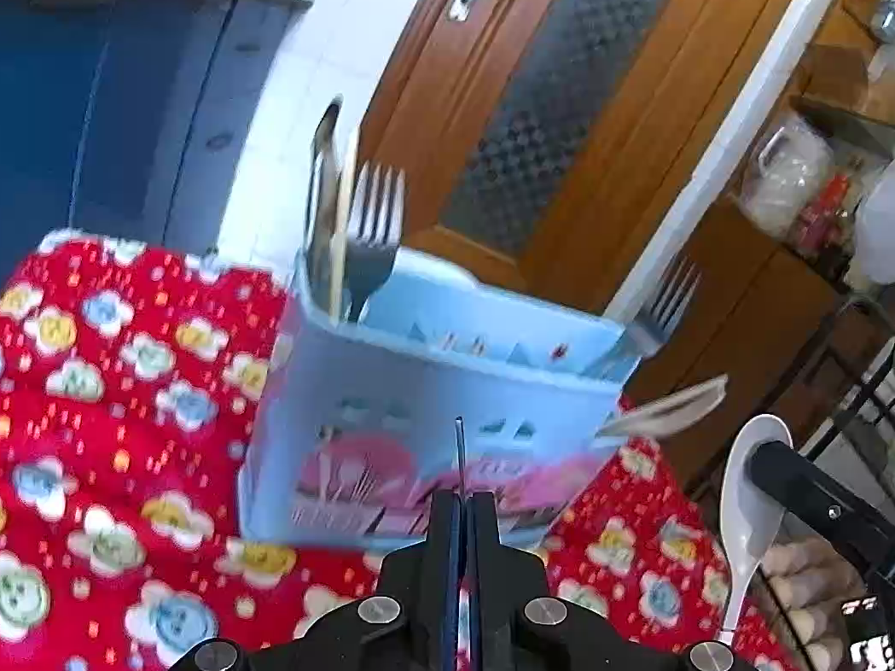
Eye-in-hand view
Question: Length of the metal fork at x=376, y=201?
Answer: 5.9 cm

Question: What's the depth of the light blue utensil holder in this frame?
Answer: 20.5 cm

Question: How far off is the red smiley-print cloth from whoever took this picture?
Answer: 17.4 cm

